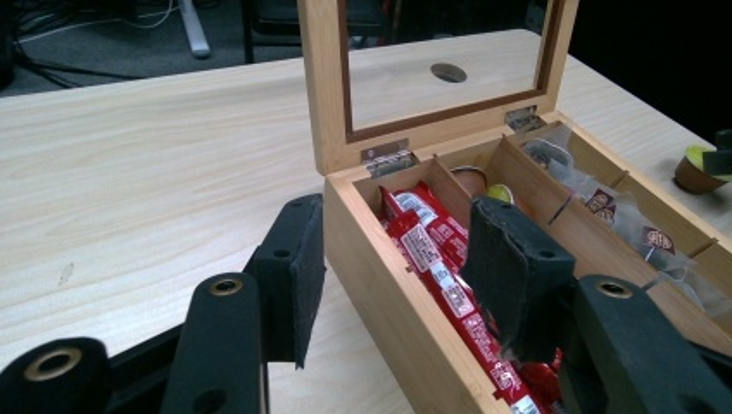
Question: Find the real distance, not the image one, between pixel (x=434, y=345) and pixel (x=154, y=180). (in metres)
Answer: 0.256 m

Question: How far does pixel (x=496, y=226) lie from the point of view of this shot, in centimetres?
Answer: 8.8 cm

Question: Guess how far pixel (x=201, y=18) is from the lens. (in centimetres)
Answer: 174.8 cm

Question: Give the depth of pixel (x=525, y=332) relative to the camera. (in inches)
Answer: 3.1 in

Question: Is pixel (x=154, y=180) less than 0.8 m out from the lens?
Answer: yes

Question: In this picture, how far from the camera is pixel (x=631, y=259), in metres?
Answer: 0.233 m

